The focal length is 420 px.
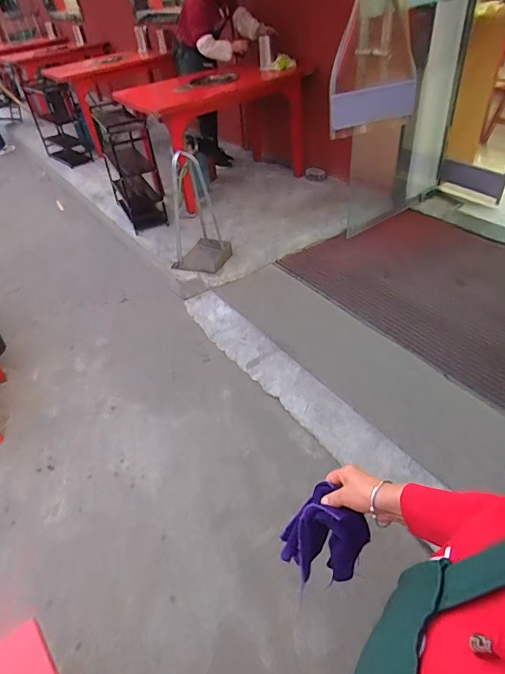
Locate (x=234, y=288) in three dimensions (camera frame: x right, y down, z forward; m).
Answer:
(-0.092, -0.256, 2.209)

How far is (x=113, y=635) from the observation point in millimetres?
1197

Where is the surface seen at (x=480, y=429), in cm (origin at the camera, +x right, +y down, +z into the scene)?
(80.2, 32.5, 147.8)

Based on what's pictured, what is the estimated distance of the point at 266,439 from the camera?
5.437 feet

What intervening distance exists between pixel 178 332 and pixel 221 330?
0.252m

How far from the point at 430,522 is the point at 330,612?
2.943 ft

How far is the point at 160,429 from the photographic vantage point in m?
1.730

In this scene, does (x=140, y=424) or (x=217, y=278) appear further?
(x=217, y=278)

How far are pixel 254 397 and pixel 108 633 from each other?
940mm

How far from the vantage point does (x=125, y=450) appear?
1.651 meters

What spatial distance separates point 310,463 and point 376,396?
0.369 metres

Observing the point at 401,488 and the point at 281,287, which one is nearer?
the point at 401,488

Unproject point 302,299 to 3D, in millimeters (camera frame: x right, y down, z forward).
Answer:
(252, -188, 2107)

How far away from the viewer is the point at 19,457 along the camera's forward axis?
1663mm

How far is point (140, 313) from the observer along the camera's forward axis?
7.668 ft

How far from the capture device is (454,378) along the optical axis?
1.639 m

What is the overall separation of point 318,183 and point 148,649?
8.300ft

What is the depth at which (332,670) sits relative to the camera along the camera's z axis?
3.690 ft

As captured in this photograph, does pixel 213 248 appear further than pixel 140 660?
Yes

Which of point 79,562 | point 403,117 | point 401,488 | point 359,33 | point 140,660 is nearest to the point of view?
point 401,488

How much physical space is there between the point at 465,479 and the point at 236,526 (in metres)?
0.771

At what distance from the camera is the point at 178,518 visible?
1439 mm

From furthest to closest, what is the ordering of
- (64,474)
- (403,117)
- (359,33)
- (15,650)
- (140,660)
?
(403,117), (359,33), (64,474), (140,660), (15,650)
